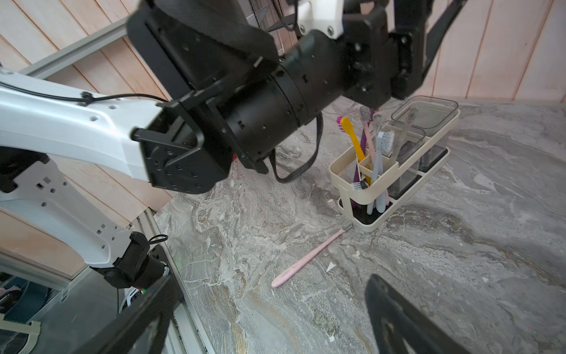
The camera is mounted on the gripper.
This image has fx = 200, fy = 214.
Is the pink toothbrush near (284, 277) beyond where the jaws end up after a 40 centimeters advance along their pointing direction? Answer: no
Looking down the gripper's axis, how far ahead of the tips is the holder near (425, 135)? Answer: 0.248 meters
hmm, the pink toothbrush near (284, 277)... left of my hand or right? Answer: right
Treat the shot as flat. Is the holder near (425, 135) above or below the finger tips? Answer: above
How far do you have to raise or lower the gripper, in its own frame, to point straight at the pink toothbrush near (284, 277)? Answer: down by 0.235 meters
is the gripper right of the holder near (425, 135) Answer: no
